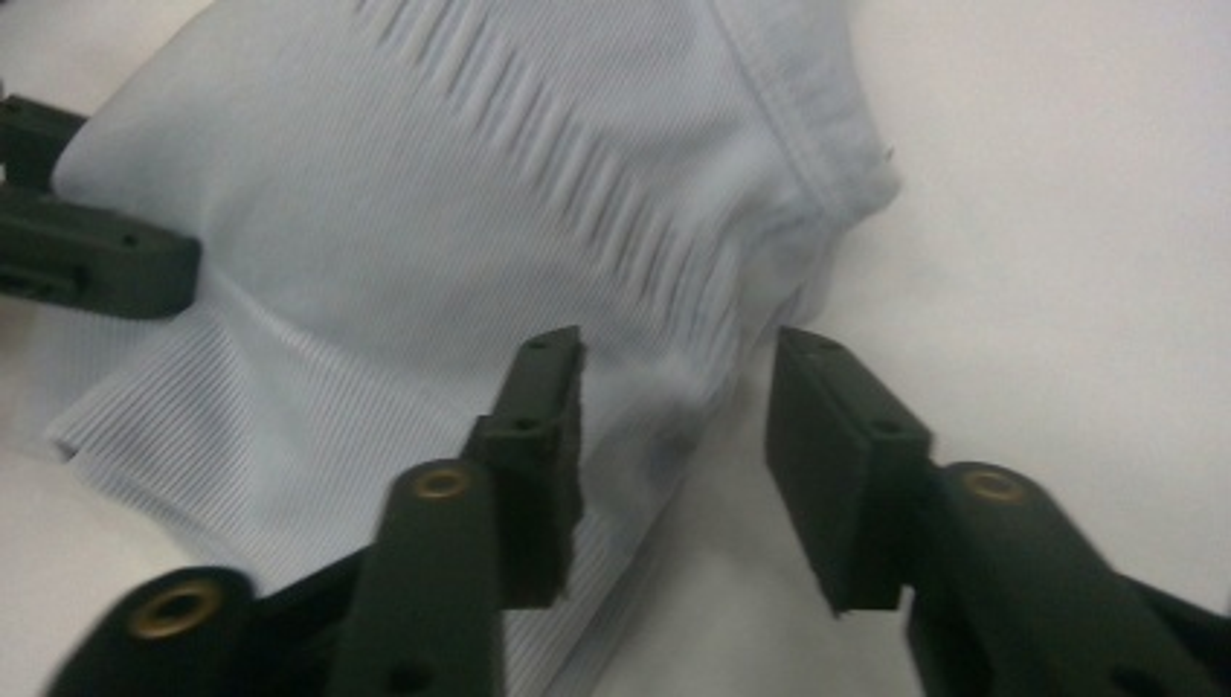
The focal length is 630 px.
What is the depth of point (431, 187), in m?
0.130
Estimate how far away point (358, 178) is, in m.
0.130
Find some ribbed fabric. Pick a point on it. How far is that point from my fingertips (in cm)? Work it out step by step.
Where the fingertips would meet: at (664, 385), depth ≈ 11.2 cm
Ribbed fabric: at (463, 175), depth ≈ 12.9 cm
Ahead = object depth - fingertip depth = 12.9 - 11.2 = 1.7 cm
Right of the fingertips ≈ -4.0 cm
Down from the fingertips ≈ -4.2 cm
Straight-line distance = √(ahead² + right² + down²) = √(1.7² + (-4.0)² + (-4.2)²) = 6.0 cm
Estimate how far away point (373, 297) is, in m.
0.136
